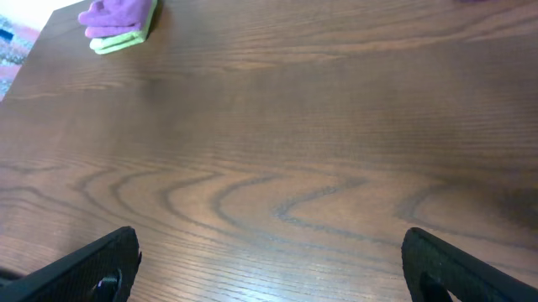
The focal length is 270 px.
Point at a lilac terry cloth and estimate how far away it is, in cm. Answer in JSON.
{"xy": [111, 13], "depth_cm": 57.2}
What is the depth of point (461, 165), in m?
0.279
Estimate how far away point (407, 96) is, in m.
0.328
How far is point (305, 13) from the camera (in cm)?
44.4
